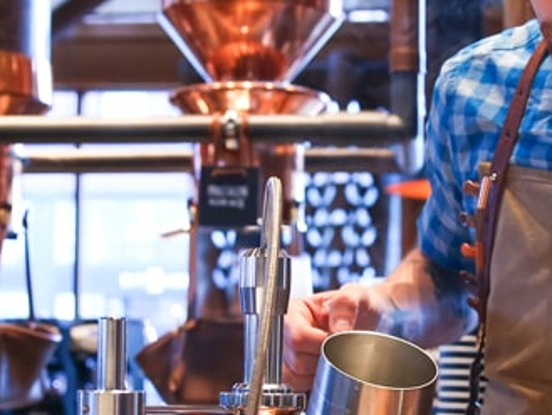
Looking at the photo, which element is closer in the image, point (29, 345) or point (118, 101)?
point (29, 345)

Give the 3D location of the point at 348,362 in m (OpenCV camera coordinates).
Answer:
(0.06, 0.12, 1.14)

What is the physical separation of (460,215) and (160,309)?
22.3ft

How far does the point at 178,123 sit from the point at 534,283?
0.61 metres

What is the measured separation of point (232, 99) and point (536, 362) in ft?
2.17

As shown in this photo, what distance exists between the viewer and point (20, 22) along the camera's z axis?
2.12 m

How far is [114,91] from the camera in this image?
8054 mm

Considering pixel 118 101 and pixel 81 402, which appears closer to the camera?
pixel 81 402

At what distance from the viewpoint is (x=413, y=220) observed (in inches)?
213

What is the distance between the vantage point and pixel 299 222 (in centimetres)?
199

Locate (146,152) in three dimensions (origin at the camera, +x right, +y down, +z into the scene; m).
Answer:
(-0.21, -0.09, 2.39)

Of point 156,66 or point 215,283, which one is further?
point 156,66

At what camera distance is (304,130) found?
6.18 feet

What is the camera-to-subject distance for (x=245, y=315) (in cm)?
105

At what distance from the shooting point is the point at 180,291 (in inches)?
332

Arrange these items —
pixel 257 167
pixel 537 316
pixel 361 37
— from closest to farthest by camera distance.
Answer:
1. pixel 537 316
2. pixel 257 167
3. pixel 361 37

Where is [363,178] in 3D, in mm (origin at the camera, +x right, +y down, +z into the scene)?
(432, -141, 7299)

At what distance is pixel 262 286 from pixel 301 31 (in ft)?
3.34

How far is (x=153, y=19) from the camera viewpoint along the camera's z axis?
8.02m

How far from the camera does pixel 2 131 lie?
197cm

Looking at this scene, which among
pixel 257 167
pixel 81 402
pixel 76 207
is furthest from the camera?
pixel 76 207

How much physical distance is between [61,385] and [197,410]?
412 centimetres

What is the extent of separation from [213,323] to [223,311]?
31mm
